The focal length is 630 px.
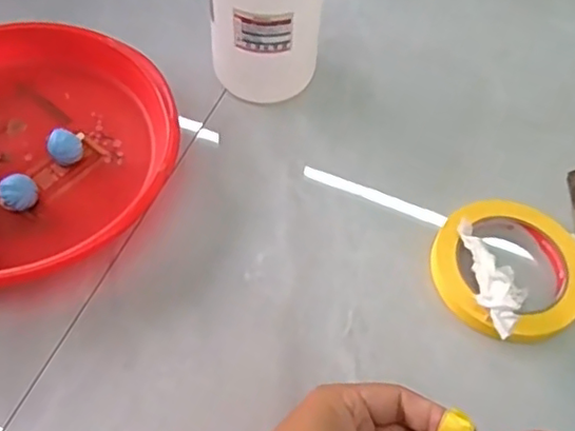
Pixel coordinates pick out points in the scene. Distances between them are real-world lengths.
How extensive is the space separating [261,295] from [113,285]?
10.9cm

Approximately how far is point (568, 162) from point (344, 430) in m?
0.321

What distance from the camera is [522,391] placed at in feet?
1.410

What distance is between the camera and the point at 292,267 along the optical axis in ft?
1.564

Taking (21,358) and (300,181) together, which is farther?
(300,181)

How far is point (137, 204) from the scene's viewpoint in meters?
0.464

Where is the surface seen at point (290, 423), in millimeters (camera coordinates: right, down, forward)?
(1, 115, 355)

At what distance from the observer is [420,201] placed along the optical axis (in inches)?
20.23

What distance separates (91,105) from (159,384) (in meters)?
0.249

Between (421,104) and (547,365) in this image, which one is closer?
(547,365)

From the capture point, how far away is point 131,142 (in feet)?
1.719

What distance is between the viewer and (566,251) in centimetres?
47.5

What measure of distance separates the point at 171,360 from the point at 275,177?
0.171 meters

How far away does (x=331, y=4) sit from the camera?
0.613m

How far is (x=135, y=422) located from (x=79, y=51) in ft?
1.036

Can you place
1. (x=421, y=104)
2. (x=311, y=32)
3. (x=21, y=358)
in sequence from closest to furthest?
(x=21, y=358), (x=311, y=32), (x=421, y=104)

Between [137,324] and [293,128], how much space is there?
0.702 feet

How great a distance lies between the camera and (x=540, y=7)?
638 millimetres

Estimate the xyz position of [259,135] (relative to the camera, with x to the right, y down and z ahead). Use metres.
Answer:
(-0.025, -0.069, 0.541)

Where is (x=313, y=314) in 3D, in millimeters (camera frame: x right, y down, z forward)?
(19, 71, 458)

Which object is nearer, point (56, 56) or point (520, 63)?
point (56, 56)

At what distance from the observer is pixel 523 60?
59.9 centimetres

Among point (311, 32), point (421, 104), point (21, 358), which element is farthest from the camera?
point (421, 104)
